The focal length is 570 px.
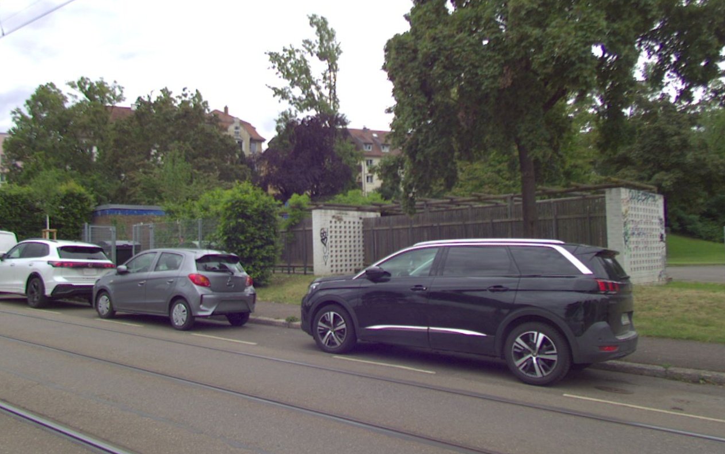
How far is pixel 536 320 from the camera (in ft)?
22.7

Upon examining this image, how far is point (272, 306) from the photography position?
13.3 meters

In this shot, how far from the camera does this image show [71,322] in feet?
34.7

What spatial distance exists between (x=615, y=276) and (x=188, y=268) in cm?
697

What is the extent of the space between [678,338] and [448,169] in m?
5.43

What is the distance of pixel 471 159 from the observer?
47.3 feet

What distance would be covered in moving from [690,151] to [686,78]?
24556mm

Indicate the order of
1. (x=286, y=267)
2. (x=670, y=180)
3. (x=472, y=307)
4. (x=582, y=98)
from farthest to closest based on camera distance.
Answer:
(x=670, y=180), (x=286, y=267), (x=582, y=98), (x=472, y=307)

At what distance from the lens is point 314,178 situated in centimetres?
5937

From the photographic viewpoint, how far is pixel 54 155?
183ft

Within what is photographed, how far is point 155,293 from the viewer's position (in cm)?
1038

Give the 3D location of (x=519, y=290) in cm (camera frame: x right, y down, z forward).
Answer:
(178, 70, 682)

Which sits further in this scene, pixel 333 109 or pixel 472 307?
pixel 333 109

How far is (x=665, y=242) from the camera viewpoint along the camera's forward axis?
18205 mm

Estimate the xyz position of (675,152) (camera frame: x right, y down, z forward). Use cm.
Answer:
(1770, -413, 3469)

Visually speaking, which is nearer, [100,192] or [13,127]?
[100,192]

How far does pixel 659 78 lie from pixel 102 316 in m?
12.4

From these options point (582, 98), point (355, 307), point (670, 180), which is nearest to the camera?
point (355, 307)

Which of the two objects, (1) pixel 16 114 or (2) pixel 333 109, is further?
(2) pixel 333 109

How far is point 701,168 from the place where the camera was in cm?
3438

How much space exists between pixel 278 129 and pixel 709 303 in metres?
69.1

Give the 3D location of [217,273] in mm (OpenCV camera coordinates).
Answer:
(-2654, 828, 10283)

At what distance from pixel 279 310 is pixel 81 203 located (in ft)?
61.2
